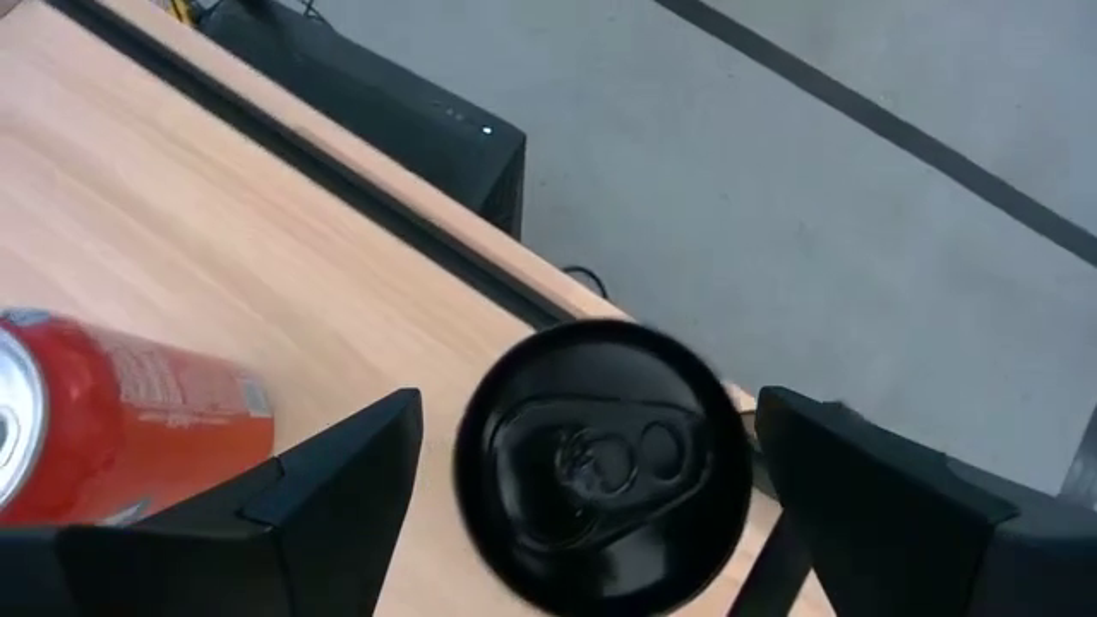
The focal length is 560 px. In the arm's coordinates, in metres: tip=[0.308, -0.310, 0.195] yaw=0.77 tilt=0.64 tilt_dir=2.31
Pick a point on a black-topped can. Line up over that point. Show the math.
Black-topped can: pixel (600, 461)
Where the gripper would land: (595, 408)
Error right in the picture ≈ 0.001 m
Error up in the picture ≈ -0.011 m
Picture right, in the arm's axes = (cos(yaw), sin(yaw)) = (cos(0.77), sin(0.77)) = (0.718, 0.696)
Picture up, in the arm's axes = (-sin(yaw), cos(yaw)) = (-0.696, 0.718)
Move = error right * picture right + error up * picture up = 0.001 * (0.718, 0.696) + (-0.011) * (-0.696, 0.718) = (0.008, -0.007) m
Goal = tip + move = (0.308, -0.310) + (0.008, -0.007) = (0.316, -0.317) m
Distance to move = sqrt(0.008^2 + (-0.007)^2) = 0.011 m
Lined up already (within 0.02 m)? 0.011 < 0.02, so yes
